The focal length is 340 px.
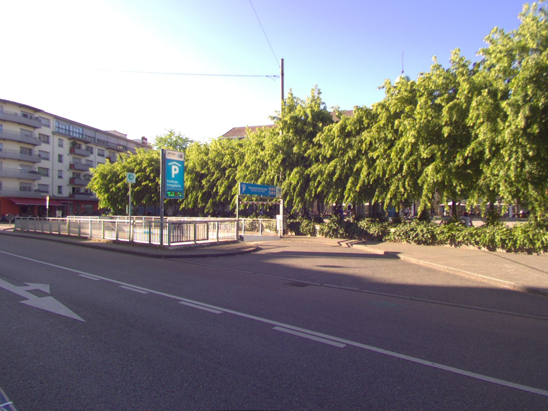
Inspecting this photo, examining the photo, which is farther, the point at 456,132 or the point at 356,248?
the point at 356,248

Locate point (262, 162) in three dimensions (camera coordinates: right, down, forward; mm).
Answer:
(-788, -2701, 22047)

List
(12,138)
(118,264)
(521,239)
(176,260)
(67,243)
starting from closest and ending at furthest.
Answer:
(118,264), (176,260), (521,239), (67,243), (12,138)

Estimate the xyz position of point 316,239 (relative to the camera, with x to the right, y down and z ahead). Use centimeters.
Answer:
(230, 178, 1867)

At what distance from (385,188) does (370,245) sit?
110 inches

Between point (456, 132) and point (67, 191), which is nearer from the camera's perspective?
point (456, 132)

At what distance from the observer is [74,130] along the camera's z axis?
6287 centimetres

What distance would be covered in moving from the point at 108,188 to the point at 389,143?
29.1 meters

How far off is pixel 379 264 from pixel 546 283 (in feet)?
12.5

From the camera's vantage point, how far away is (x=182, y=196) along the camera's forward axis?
1459 centimetres

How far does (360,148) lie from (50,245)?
51.4 ft

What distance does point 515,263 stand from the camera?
1035 cm

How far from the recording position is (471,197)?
13870 millimetres

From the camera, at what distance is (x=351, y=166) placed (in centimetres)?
1712

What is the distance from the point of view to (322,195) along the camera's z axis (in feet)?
63.5

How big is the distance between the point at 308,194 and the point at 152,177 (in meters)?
18.8

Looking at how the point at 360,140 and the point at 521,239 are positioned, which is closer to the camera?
the point at 521,239

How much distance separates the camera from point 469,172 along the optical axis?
1318 centimetres

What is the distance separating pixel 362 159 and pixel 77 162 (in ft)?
209

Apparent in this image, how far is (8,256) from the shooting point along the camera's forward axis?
37.1 ft

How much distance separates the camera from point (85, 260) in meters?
10.9

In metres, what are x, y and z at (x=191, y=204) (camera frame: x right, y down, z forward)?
(-7.17, -0.03, 29.35)

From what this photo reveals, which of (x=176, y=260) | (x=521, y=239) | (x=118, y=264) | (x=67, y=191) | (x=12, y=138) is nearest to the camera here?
(x=118, y=264)
